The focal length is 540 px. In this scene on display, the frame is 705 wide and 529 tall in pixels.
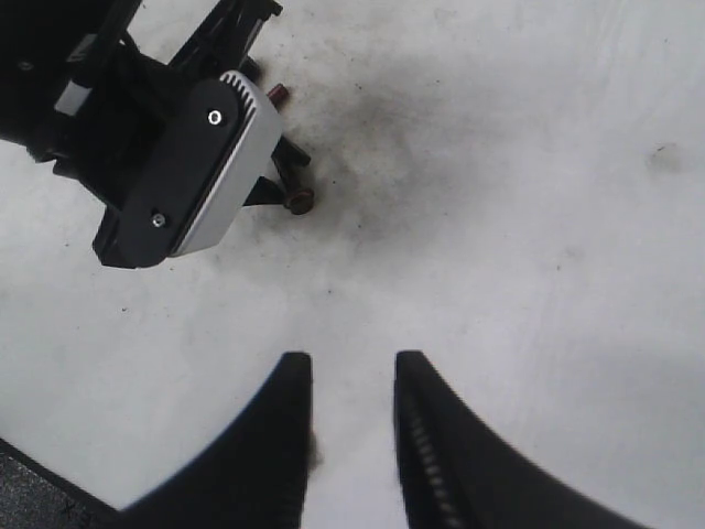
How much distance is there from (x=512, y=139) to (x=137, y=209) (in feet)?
0.67

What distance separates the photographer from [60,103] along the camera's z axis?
191mm

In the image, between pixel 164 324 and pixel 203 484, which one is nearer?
pixel 203 484

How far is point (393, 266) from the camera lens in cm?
31.8

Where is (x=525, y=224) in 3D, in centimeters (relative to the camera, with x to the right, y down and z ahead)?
(9.4, -0.8, 29.4)

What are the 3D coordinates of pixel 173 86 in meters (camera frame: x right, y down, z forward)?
(-0.079, -0.067, 0.237)

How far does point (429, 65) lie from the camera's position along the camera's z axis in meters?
0.33

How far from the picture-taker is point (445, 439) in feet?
0.27

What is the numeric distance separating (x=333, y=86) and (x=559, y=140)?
145 millimetres

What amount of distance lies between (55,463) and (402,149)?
330mm

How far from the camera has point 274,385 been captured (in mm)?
98

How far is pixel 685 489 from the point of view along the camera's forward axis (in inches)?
9.79

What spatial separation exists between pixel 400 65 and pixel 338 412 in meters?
0.21

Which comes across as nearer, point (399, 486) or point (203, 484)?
point (203, 484)

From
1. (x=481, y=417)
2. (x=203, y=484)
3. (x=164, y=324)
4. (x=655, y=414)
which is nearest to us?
(x=203, y=484)

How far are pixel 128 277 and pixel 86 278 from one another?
3.9 centimetres

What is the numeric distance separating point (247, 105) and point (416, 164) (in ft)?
0.50

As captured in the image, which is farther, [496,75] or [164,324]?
[164,324]

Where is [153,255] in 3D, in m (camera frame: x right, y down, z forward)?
(-0.071, 0.006, 0.192)

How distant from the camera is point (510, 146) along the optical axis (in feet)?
1.00

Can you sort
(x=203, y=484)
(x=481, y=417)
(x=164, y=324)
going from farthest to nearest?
1. (x=164, y=324)
2. (x=481, y=417)
3. (x=203, y=484)

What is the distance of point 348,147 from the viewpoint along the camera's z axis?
0.34 meters

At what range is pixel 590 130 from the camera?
0.949ft
